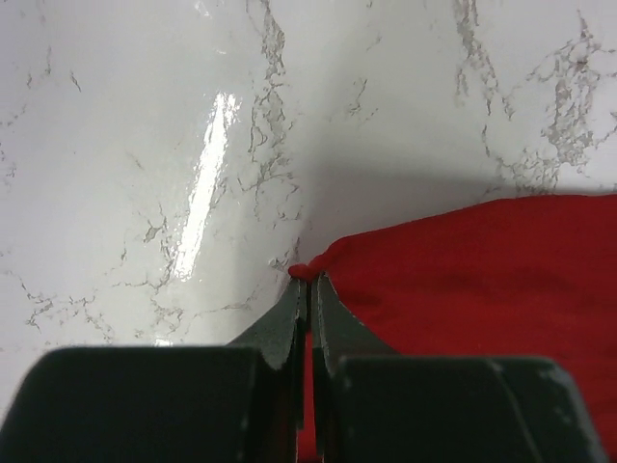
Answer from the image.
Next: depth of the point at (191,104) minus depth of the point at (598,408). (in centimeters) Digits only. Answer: -8.0
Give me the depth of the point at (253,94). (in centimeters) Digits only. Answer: 18.7
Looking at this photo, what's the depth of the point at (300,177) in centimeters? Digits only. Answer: 20.4
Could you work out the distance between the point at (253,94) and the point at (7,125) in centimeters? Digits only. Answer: 12.4
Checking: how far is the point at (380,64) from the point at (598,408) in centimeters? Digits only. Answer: 28.2
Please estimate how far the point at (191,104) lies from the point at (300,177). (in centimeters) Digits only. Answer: 6.6
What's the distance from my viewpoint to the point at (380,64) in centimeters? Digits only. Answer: 18.5
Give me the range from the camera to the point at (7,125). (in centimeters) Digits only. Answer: 18.6
